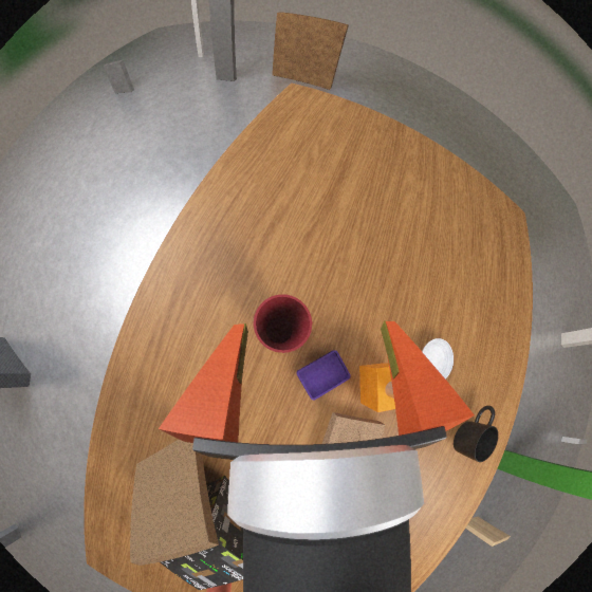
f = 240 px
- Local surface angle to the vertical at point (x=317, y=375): 90 deg
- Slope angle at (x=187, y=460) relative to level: 62 deg
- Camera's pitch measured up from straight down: 14 deg
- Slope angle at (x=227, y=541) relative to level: 89 deg
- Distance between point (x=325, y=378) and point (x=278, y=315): 13 centimetres
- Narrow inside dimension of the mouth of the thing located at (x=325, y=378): 5 centimetres
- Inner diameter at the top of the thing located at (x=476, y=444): 8 centimetres
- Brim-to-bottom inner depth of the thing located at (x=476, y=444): 7 centimetres
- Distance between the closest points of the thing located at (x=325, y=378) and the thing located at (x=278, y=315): 5 centimetres
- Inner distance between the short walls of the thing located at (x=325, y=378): 7 centimetres
